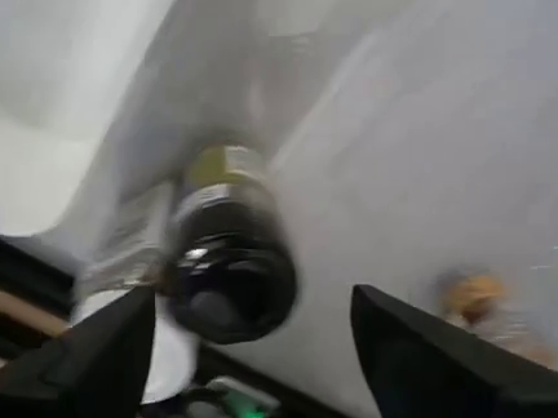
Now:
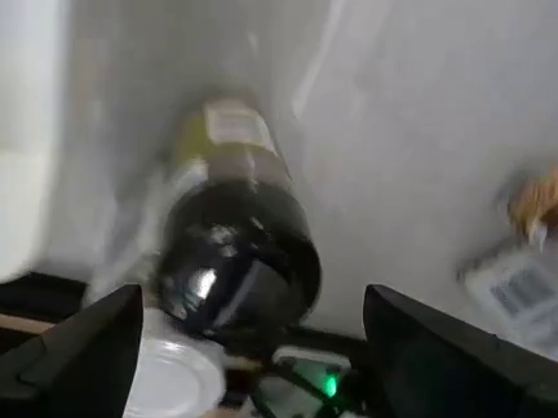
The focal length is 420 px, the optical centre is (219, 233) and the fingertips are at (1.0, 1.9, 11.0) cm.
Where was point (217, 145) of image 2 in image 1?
[232, 173]
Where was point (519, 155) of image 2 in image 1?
[455, 257]
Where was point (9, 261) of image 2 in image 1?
[36, 224]
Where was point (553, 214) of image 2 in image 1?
[470, 311]
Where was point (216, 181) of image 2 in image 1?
[231, 200]
